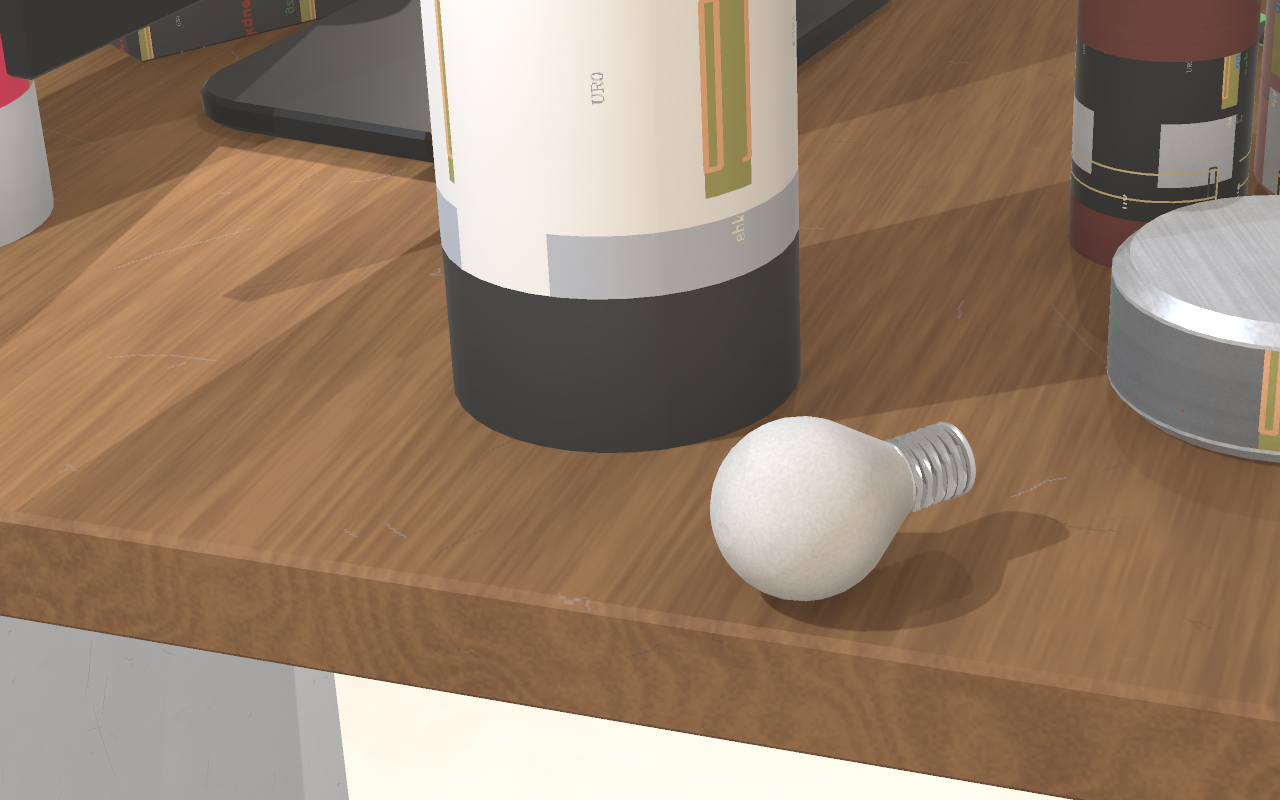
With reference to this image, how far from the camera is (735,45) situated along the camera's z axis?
21.18 inches

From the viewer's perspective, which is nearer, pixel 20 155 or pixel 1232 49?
pixel 1232 49

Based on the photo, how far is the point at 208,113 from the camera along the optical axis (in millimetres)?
787

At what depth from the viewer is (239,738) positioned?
4.620 ft

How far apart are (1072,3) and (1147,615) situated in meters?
0.412

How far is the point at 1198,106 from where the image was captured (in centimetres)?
62.9

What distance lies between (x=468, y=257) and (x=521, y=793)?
3.592 ft

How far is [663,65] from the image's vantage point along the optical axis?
53.1 cm

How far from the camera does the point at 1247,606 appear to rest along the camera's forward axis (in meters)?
0.500

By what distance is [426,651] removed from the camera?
1.748ft

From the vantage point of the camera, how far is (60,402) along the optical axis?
609 millimetres

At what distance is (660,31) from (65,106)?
1.132ft

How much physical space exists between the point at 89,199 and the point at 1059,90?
1.015ft

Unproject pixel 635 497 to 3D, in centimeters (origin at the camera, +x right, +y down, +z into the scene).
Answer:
(-0.1, 2.2, 55.3)

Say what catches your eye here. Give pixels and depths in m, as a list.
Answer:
- bulb (827, 500): 0.487 m

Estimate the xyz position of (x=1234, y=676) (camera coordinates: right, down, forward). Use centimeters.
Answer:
(11.8, 5.5, 47.8)

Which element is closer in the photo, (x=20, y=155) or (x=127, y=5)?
(x=127, y=5)

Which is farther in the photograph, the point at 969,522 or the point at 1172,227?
the point at 1172,227
